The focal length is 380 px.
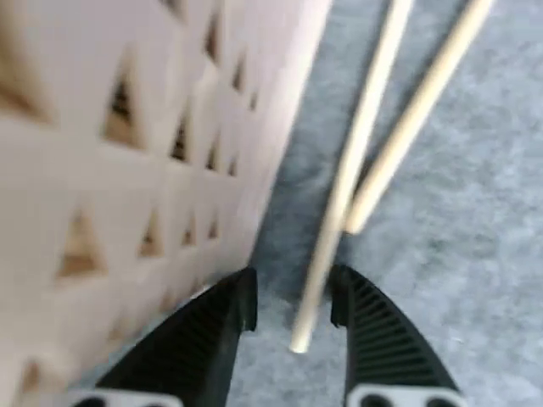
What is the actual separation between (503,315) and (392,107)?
0.074 meters

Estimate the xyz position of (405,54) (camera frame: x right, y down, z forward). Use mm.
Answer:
(39, -47, 121)

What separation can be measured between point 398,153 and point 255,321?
0.071m

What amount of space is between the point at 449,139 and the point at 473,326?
0.196ft

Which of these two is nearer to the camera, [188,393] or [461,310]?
[188,393]

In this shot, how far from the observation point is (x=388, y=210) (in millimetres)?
123

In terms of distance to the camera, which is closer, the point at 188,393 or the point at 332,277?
the point at 188,393

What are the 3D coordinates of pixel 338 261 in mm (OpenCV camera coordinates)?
(19, 19, 127)

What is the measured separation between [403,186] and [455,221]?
19 mm

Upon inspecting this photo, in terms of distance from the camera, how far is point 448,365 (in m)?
0.123

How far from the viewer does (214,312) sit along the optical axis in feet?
0.329

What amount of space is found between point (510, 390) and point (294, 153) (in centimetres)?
10.3

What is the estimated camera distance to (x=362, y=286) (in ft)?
0.359

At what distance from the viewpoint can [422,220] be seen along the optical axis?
0.402ft

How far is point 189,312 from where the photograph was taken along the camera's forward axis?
99 mm

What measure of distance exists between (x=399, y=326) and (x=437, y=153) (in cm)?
5.7

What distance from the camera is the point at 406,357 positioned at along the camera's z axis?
86 mm

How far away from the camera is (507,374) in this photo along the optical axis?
122mm

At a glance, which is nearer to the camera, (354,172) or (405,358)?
(405,358)

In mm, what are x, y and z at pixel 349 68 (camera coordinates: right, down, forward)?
(22, -44, 124)

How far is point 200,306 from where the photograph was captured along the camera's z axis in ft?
0.332
